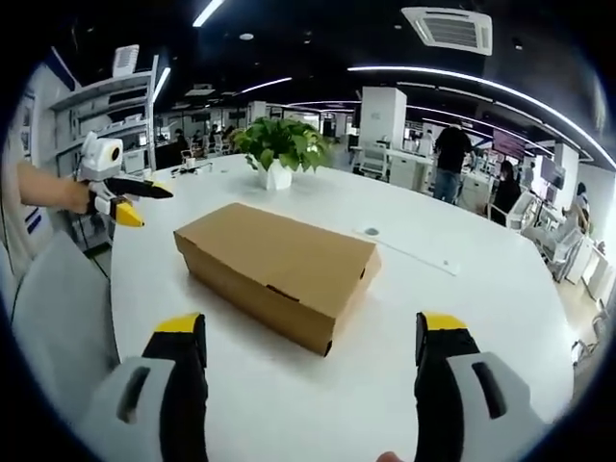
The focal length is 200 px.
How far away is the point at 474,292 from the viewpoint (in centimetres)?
30.0

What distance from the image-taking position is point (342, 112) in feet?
17.744

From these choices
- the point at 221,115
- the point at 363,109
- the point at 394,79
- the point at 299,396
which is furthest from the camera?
the point at 221,115

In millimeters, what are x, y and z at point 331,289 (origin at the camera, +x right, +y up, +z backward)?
(24, -65, -205)

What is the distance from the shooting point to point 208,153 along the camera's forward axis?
5019 millimetres

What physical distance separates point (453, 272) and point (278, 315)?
0.386m

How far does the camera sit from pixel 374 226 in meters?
0.546

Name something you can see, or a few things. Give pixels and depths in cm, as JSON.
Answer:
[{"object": "plant", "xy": [278, 148], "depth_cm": 68.0}]

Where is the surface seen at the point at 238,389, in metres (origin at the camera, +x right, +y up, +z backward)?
(-0.079, -0.183, -0.164)

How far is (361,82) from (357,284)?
587.3cm

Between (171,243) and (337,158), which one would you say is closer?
(171,243)

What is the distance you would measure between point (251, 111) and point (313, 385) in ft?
23.038

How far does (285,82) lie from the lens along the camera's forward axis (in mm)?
4647

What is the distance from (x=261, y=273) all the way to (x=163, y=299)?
0.208m

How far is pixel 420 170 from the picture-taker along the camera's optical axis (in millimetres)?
2802

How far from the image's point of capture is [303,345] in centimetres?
22.7

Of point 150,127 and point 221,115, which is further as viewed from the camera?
point 221,115

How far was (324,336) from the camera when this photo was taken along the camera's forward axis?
0.193m
